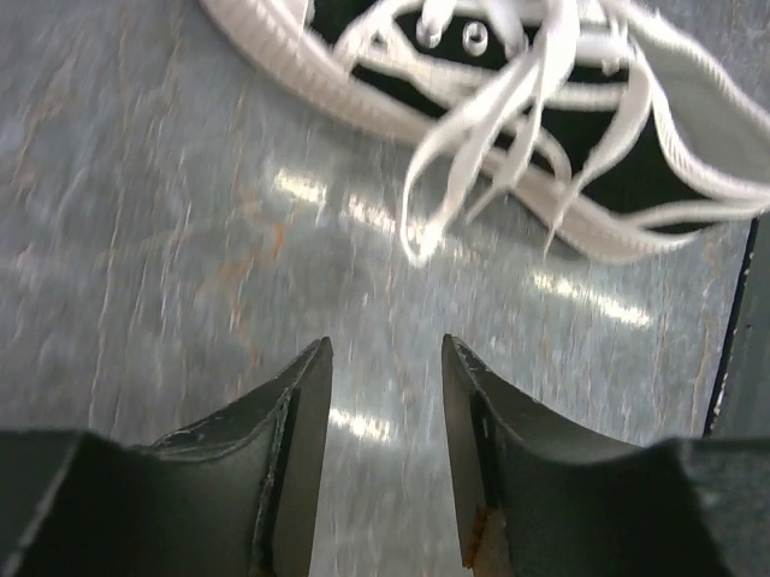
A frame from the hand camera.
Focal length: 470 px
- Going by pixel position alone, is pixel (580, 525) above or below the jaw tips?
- Below.
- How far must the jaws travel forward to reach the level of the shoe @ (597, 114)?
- 6.8 cm.
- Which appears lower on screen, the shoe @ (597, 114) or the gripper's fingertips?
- The gripper's fingertips.
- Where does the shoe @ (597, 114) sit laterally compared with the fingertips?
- Right: 7.2 cm.
